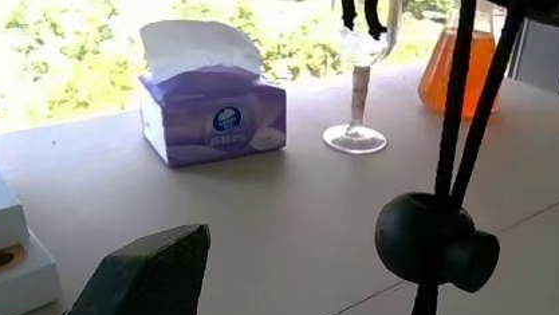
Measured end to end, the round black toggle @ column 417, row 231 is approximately 25 mm.
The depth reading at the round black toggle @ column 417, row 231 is 101 mm.
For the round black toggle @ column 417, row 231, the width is 16 mm.
